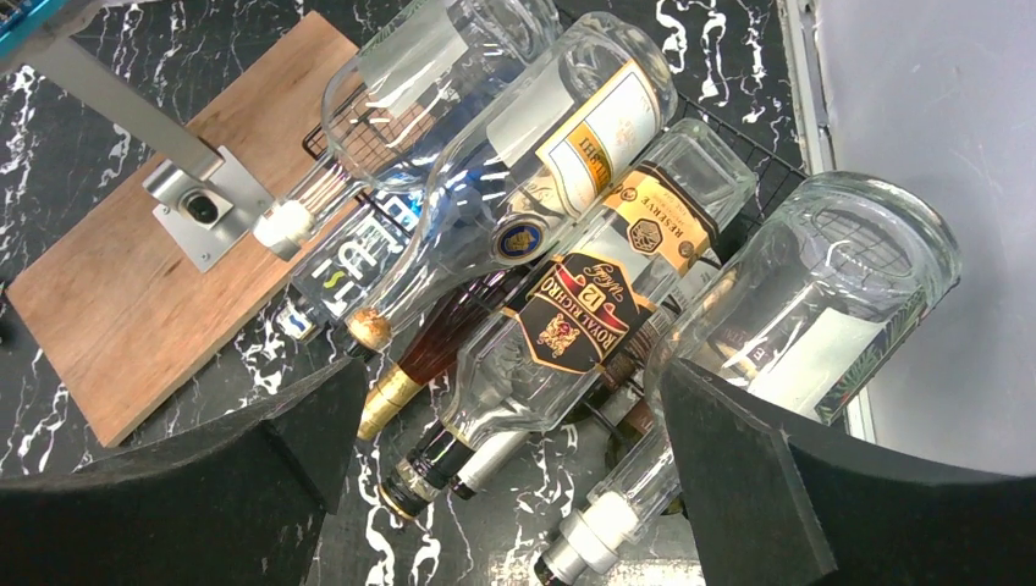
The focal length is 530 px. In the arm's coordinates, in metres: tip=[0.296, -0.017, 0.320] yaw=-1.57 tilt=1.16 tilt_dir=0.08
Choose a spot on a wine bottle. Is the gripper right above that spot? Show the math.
Wine bottle: pixel (534, 357)
Spot straight below the gripper: (556, 406)
Error right in the image ≈ -0.009 m
Error up in the image ≈ 0.025 m
Image right, in the arm's axes = (cos(yaw), sin(yaw)) = (cos(-1.57), sin(-1.57)) = (0.001, -1.000)
Image up, in the arm's axes = (-sin(yaw), cos(yaw)) = (1.000, 0.001)
Move = error right * image right + error up * image up = -0.009 * (0.001, -1.000) + 0.025 * (1.000, 0.001) = (0.025, 0.009) m
New position = tip + move = (0.296, -0.017) + (0.025, 0.009) = (0.321, -0.008) m
Length of the move = sqrt(0.025^2 + 0.009^2) = 0.027 m
Lined up (within 0.02 m)? 0.027 >= 0.02, so no
